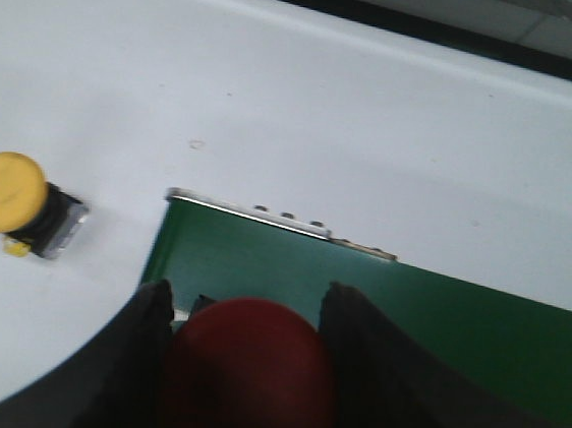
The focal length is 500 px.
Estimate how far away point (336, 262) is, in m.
0.230
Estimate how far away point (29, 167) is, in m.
0.231
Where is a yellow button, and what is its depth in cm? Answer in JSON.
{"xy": [3, 190], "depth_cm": 22.8}
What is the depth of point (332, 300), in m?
0.120
